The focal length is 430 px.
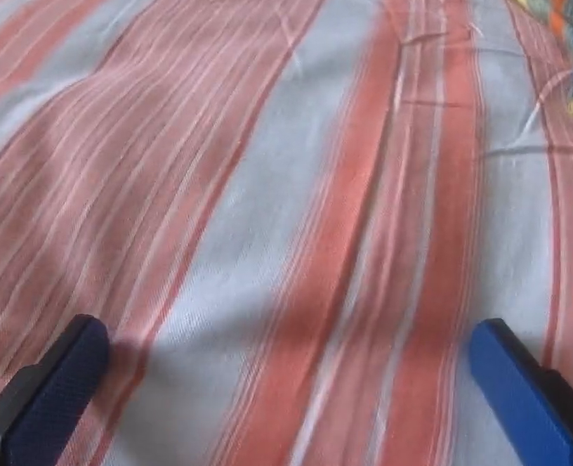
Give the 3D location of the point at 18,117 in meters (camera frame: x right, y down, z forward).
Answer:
(-0.099, -0.041, 0.133)

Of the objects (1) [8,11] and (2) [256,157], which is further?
(1) [8,11]

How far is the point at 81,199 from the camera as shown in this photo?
11.5 cm

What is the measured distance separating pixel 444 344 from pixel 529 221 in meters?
0.05

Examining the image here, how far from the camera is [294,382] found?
94 mm

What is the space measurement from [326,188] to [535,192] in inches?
2.86

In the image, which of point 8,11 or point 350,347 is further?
point 8,11

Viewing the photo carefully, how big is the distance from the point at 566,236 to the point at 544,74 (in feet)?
0.31

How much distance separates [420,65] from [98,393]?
0.16 metres

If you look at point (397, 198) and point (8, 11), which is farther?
point (8, 11)

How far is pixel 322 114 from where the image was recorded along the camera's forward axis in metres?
0.14

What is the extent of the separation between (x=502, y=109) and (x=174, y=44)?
0.14 meters

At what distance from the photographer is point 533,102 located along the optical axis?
155mm

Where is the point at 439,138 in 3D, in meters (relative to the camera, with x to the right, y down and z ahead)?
(0.053, -0.032, 0.139)

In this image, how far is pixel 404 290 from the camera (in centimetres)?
10.8

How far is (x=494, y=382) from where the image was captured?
8.6 cm

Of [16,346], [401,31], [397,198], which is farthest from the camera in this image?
[401,31]

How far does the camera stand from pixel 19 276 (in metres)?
0.10

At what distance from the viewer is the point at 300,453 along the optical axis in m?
0.09

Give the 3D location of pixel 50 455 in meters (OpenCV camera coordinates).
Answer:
(-0.045, 0.044, 0.067)

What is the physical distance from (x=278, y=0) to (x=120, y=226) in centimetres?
13.8

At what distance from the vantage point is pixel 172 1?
0.18 metres

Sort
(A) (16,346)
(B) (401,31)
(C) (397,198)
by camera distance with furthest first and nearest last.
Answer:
(B) (401,31) → (C) (397,198) → (A) (16,346)
